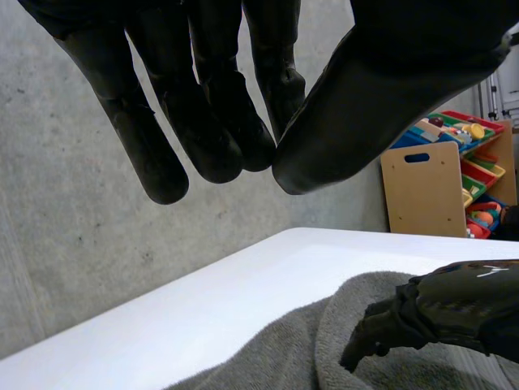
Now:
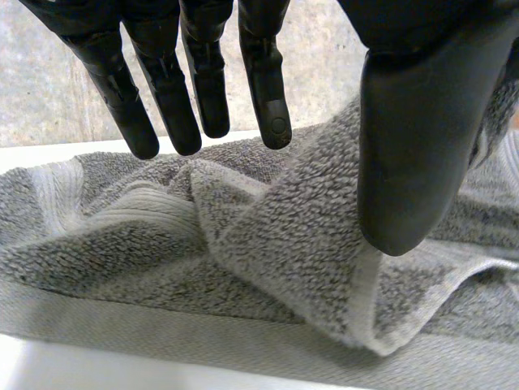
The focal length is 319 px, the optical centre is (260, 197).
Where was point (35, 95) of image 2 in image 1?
out of view
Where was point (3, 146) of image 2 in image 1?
out of view
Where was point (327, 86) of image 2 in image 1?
[271, 197]
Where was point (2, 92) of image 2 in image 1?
out of view
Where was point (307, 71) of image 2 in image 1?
[249, 191]
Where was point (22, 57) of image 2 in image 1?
out of view
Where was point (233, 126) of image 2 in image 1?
[192, 266]
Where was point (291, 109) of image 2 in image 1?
[243, 229]
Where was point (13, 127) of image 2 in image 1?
out of view
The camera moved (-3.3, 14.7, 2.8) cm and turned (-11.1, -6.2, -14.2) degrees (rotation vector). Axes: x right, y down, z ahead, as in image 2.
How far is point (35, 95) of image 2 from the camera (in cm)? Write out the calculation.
In image 1: out of view, so can't triangulate
Depth by eye ≈ 53.1 cm
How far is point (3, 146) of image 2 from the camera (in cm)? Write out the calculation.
In image 1: out of view, so can't triangulate
Depth by eye ≈ 52.8 cm
